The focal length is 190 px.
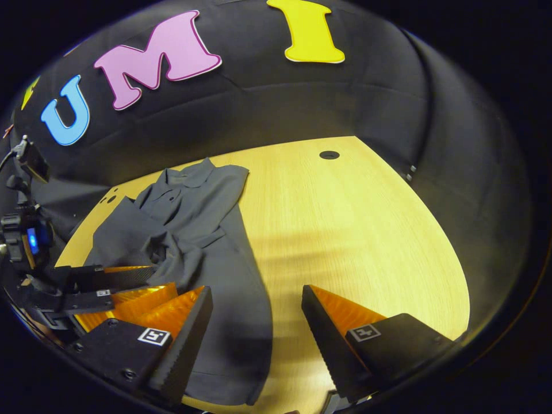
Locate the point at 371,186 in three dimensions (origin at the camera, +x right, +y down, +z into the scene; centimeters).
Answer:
(21.2, -5.1, 36.8)

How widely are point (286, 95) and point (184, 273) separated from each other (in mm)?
564

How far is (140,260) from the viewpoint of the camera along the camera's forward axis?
280mm

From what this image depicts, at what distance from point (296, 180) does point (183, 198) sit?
0.288m

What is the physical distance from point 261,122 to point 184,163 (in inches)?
13.53

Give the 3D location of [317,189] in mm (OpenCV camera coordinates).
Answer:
(91, -43, 395)

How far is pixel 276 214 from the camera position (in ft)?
1.158

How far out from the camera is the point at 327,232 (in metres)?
0.296

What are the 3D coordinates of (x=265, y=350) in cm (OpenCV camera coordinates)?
(-0.5, 19.3, 15.7)

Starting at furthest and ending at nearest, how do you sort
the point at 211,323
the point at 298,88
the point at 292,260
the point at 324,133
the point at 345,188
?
the point at 324,133
the point at 298,88
the point at 345,188
the point at 292,260
the point at 211,323

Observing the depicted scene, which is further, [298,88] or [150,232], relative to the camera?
[298,88]

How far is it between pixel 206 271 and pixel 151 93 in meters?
0.564

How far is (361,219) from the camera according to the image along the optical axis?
0.994ft

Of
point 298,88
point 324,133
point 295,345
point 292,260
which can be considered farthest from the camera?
point 324,133

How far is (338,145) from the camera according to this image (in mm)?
557

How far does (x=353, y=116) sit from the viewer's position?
20.66 inches

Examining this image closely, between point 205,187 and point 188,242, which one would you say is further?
point 205,187

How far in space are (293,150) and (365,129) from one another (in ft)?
0.946

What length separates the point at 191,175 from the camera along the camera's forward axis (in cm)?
50.8

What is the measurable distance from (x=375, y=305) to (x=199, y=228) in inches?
12.75

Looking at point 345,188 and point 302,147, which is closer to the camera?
point 345,188

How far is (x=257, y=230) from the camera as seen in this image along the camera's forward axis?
1.069ft

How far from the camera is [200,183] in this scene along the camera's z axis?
18.85 inches
